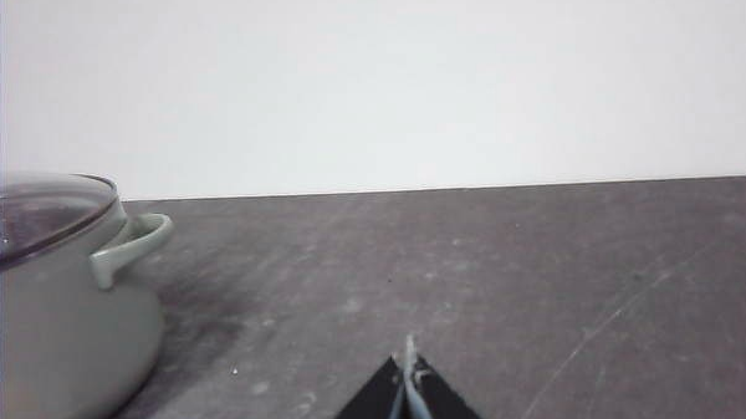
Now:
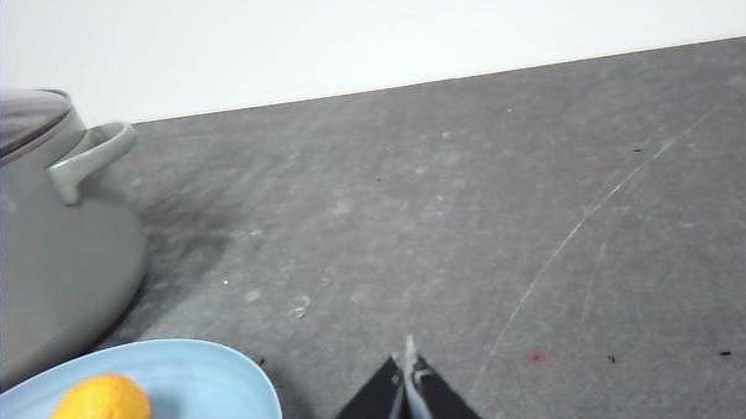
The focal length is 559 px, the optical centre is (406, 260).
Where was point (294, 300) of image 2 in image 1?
[300, 396]
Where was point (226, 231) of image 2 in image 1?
[239, 319]
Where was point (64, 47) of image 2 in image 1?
[104, 126]
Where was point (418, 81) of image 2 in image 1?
[432, 187]
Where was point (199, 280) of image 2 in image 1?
[209, 366]
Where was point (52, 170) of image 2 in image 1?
[93, 259]
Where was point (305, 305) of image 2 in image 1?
[310, 402]
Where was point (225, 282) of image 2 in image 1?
[234, 371]
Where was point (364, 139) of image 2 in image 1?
[378, 239]
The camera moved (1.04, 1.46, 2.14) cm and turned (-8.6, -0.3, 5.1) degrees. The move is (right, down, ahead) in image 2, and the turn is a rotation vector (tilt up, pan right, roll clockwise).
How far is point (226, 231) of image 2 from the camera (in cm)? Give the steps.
In image 1: (239, 319)
Lens distortion: small
Without the rotation = (239, 319) rotated by (8.6, 0.3, -5.1) degrees = (245, 249)
Disparity in x = 245 - 226 = 19 px
Pixels from centre = 245 - 406 = -161 px
Depth = (focal length · move right - pixels from centre · move ahead) / disparity = (559 · 1.04 - (-161) · 2.14) / 19 = (581.36 - (-344.54)) / 19 = 925.9 / 19 = 48.7 cm
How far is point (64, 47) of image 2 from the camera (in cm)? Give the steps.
In image 1: (104, 126)
Lens distortion: small
Without the rotation = (104, 126) rotated by (8.6, 0.3, -5.1) degrees = (79, 63)
Disparity in y = 63 - 47 = 16 px
Pixels from centre = 63 - 260 = -197 px
Depth = (focal length · move down - pixels from centre · move ahead) / disparity = (559 · 1.46 - (-197) · 2.14) / 16 = (816.14 - (-421.58)) / 16 = 1237.72 / 16 = 77.4 cm
